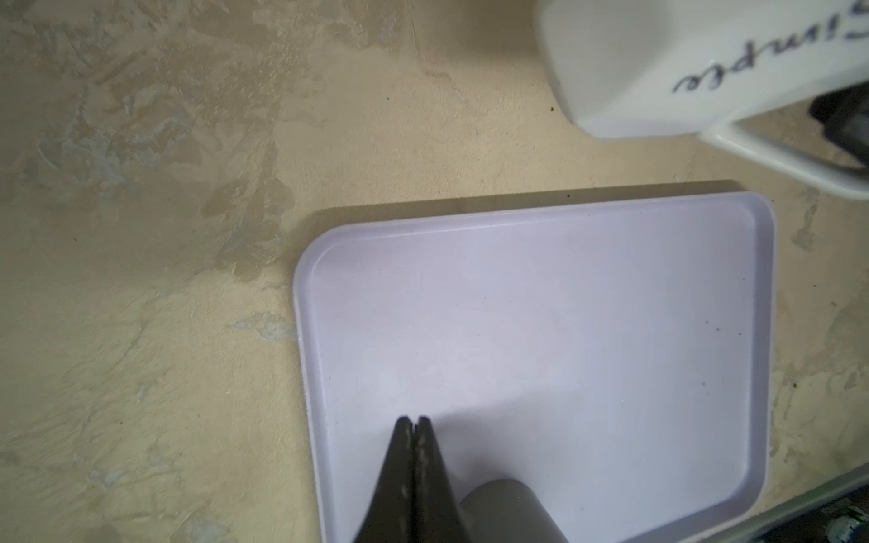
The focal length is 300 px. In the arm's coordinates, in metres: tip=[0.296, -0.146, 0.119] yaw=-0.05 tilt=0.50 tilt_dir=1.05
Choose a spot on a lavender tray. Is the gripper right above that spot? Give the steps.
Lavender tray: pixel (564, 305)
Where the gripper would land: (382, 344)
Offset right in the image ≈ 0.132 m
Offset up in the image ≈ 0.019 m
Image right, in the arm's axes = (cos(yaw), sin(yaw)) = (cos(-0.05), sin(-0.05)) = (0.999, -0.050)
Image up, in the arm's axes = (-sin(yaw), cos(yaw)) = (0.050, 0.999)
Move = offset right * image right + offset up * image up = 0.132 * (0.999, -0.050) + 0.019 * (0.050, 0.999) = (0.133, 0.012) m
Target = tip + move = (0.296, -0.146) + (0.133, 0.012) = (0.429, -0.134) m
Distance to move = sqrt(0.133^2 + 0.012^2) = 0.134 m
Lined up (within 0.02 m)? 0.134 >= 0.02, so no
